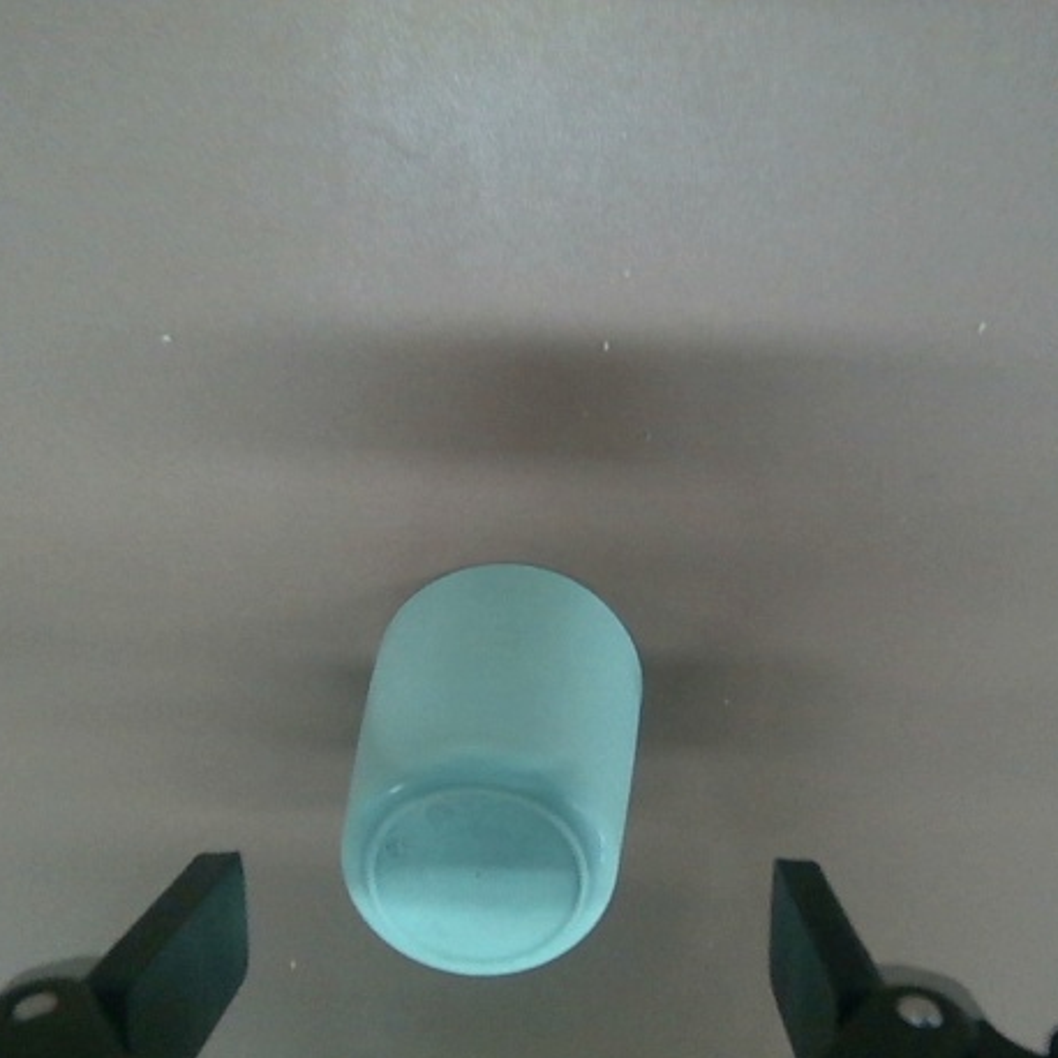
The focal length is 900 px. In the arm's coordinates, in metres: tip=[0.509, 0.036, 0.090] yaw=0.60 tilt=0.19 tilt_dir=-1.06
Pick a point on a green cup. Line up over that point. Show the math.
Green cup: at (497, 795)
Where the gripper would land: (522, 838)
Offset right in the picture ≈ -0.005 m
Offset up in the picture ≈ 0.009 m
Picture right, in the arm's axes = (cos(yaw), sin(yaw)) = (cos(0.60), sin(0.60)) = (0.825, 0.565)
Picture up, in the arm's axes = (-sin(yaw), cos(yaw)) = (-0.565, 0.825)
Move = offset right · picture right + offset up · picture up = -0.005 · (0.825, 0.565) + 0.009 · (-0.565, 0.825) = (-0.009, 0.005) m
New position = tip + move = (0.509, 0.036) + (-0.009, 0.005) = (0.500, 0.041) m
Length of the move = √((-0.009)² + 0.005²) = 0.010 m
Lined up before moving (within 0.02 m)? 0.010 < 0.02, so yes
